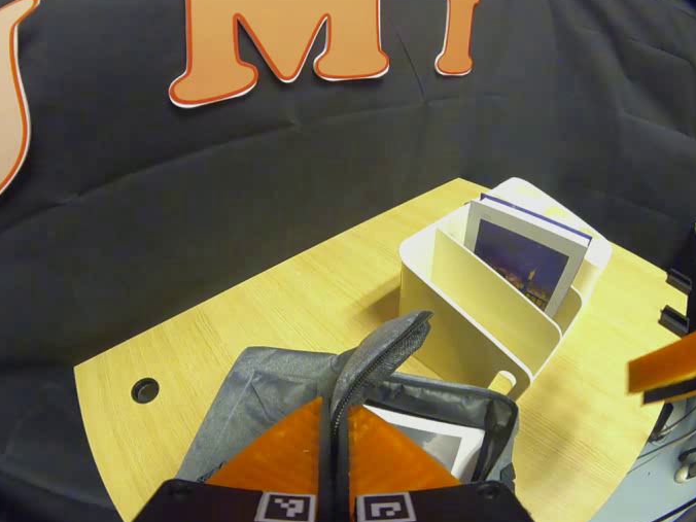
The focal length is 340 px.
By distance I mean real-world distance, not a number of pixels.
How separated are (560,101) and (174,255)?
4.522 ft

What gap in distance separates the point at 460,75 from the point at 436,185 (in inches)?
13.91

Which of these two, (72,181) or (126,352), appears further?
(126,352)

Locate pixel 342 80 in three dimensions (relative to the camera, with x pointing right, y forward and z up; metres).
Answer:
(-0.004, 0.477, 0.344)

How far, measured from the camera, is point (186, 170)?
40.6 centimetres

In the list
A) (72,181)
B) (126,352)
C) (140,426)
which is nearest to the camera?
(72,181)

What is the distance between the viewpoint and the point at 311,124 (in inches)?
19.52

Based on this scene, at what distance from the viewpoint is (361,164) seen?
639mm

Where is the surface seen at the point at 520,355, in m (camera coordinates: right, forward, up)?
(0.256, 0.418, -0.154)

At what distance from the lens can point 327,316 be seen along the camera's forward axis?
1.859 feet

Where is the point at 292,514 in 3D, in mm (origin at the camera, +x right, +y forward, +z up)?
(-12, 57, -70)

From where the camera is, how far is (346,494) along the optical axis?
7.1 centimetres

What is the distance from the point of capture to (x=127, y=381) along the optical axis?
17.70 inches

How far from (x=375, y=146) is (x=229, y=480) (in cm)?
65.8

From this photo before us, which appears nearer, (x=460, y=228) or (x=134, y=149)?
(x=134, y=149)

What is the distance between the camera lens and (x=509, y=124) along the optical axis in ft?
2.976

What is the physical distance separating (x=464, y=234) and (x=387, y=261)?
0.669 feet

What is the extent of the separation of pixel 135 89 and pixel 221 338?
465 millimetres

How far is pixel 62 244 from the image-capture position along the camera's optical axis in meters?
0.327

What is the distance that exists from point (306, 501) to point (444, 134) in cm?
85.0

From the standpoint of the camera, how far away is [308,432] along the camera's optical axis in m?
0.110

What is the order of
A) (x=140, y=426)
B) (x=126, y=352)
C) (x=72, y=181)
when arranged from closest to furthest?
(x=72, y=181), (x=140, y=426), (x=126, y=352)

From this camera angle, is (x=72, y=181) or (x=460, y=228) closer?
(x=72, y=181)
